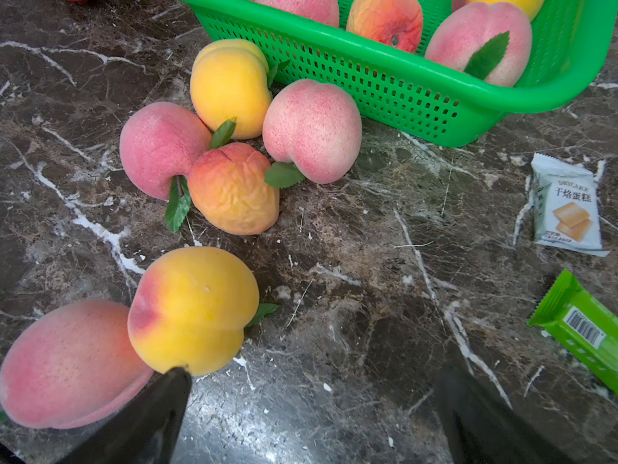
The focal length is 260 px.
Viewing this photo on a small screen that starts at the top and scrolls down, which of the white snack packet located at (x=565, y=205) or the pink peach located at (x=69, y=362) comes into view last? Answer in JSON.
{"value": "the pink peach"}
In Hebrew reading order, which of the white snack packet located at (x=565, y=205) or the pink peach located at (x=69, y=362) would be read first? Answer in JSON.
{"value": "the white snack packet"}
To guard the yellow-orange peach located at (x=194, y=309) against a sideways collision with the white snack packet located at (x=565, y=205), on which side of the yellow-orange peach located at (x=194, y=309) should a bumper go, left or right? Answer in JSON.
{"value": "right"}
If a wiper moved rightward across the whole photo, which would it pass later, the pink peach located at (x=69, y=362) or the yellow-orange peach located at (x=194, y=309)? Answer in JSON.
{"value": "the yellow-orange peach"}
